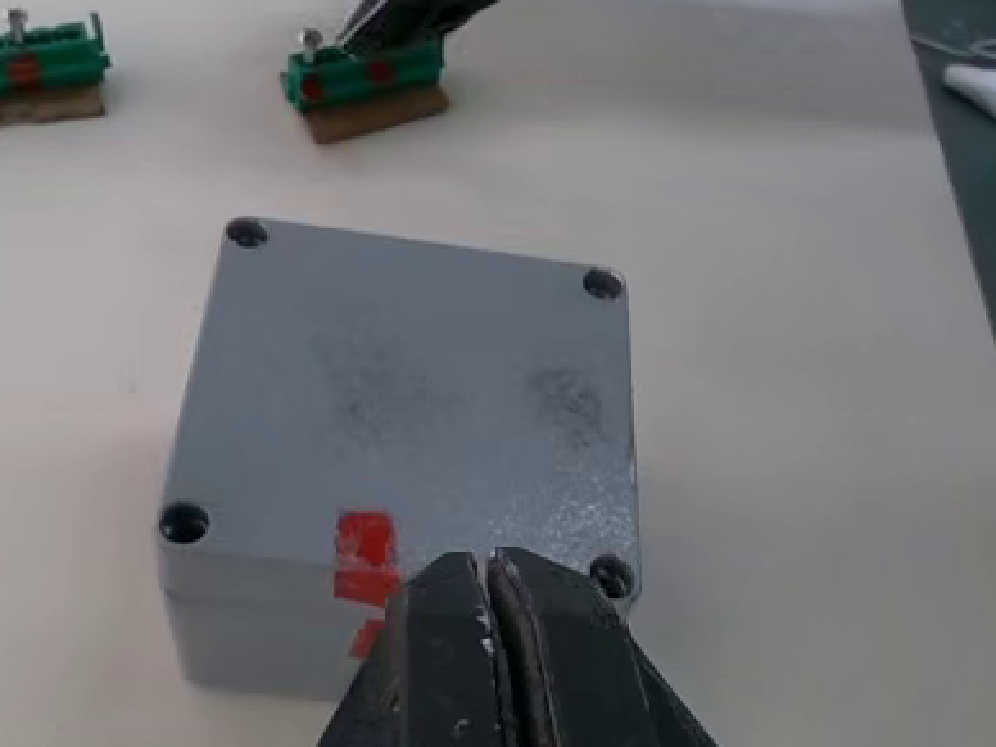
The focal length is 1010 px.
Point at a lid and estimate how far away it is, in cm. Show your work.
Position in the image: (412, 391)
Opposite edges: (183, 409), (630, 409)
Size in the image = 630 - 183 = 447 px
True size ~ 7.6 cm
Distance from the camera = focal length * true size / size in the image = 1010 * 7.6 / 447 = 17.2 cm
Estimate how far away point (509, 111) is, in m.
0.302
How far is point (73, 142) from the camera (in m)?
0.279
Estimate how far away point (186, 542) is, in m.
0.157
